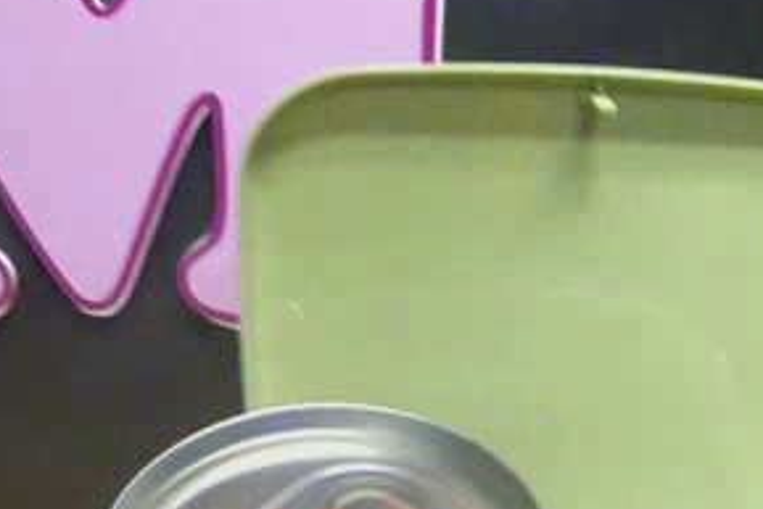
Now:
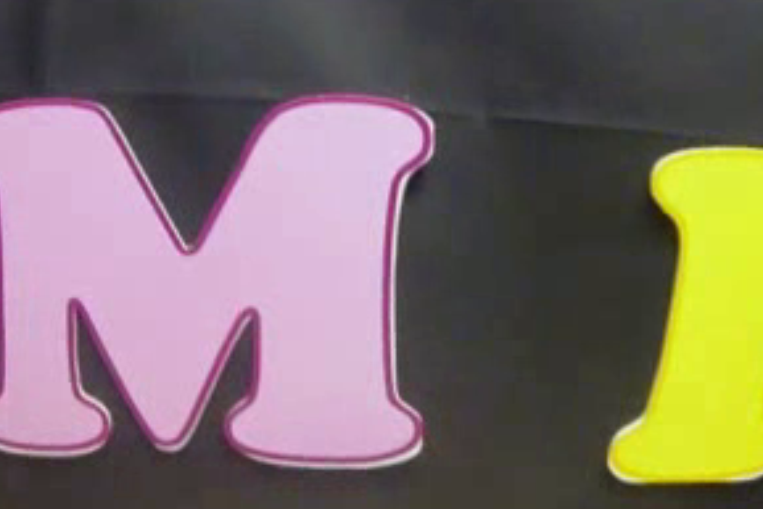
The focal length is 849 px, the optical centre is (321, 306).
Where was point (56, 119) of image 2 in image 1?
out of view
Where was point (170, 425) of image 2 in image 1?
[98, 278]
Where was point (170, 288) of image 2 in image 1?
[83, 72]
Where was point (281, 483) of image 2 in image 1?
hidden
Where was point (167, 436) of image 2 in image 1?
[95, 294]
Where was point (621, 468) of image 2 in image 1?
out of view
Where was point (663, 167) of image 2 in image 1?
out of view
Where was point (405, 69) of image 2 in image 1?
out of view
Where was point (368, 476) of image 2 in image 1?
hidden
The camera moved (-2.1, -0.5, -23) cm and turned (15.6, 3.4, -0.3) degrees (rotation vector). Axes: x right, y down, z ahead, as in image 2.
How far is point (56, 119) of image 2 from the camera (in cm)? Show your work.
Same point in image 1: out of view, so can't triangulate
Estimated depth ≈ 57.9 cm
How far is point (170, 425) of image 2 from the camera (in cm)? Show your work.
Same point in image 1: (98, 278)
Lens distortion: too large to triangulate
Estimated depth ≈ 63.5 cm
